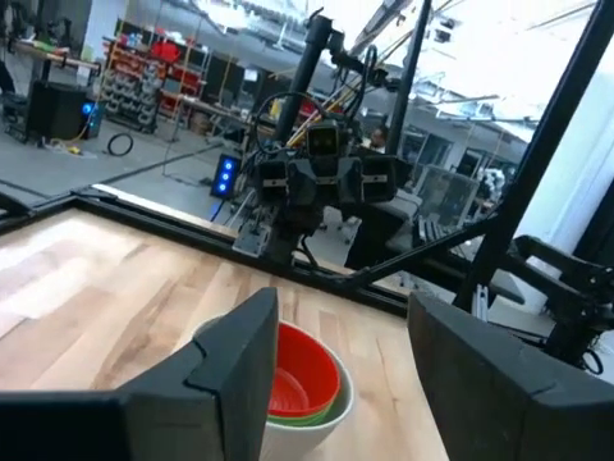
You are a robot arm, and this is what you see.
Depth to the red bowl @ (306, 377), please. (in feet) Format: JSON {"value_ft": 1.3}
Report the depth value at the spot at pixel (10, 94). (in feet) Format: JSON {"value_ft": 11.9}
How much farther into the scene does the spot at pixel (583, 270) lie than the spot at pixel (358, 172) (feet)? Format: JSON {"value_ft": 0.7}
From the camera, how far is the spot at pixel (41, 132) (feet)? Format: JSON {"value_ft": 11.9}
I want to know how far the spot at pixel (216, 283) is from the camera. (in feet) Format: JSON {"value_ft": 2.1}
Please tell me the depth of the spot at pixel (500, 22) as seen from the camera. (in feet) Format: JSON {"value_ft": 13.8}
